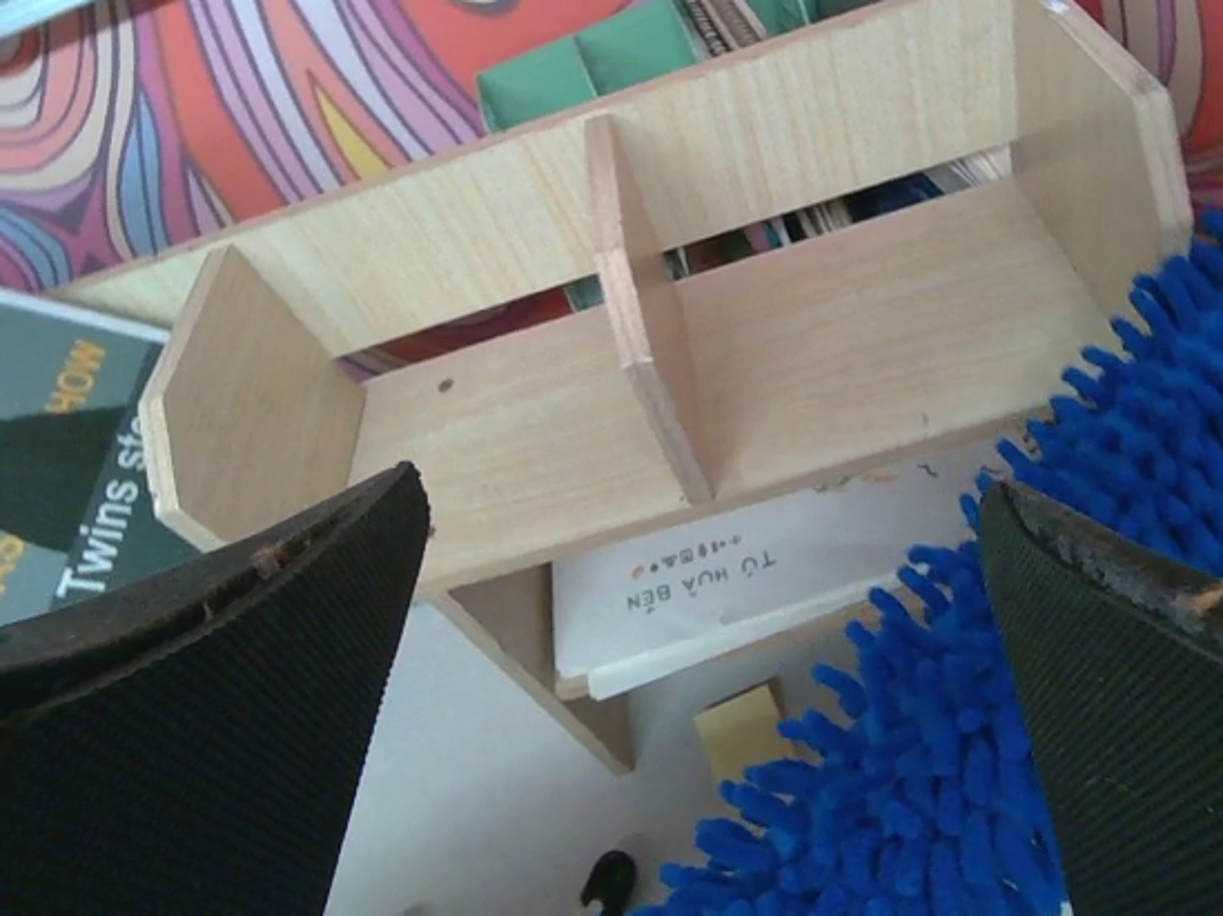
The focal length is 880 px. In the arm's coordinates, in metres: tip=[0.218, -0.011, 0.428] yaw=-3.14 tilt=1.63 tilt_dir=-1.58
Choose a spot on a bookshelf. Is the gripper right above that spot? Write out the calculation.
Bookshelf: pixel (887, 337)
Spot straight below the gripper: (844, 768)
Offset right in the image ≈ 0.030 m
Offset up in the image ≈ 0.203 m
Image right, in the arm's axes = (cos(yaw), sin(yaw)) = (cos(-3.14), sin(-3.14)) = (-1.000, -0.002)
Image up, in the arm's axes = (-sin(yaw), cos(yaw)) = (0.002, -1.000)
Move = offset right · image right + offset up · image up = 0.030 · (-1.000, -0.002) + 0.203 · (0.002, -1.000) = (-0.030, -0.203) m
New position = tip + move = (0.218, -0.011) + (-0.030, -0.203) = (0.188, -0.214) m
Distance to move = √((-0.030)² + (-0.203)²) = 0.205 m
Lined up (within 0.02 m)? 0.205 ≥ 0.02, so no
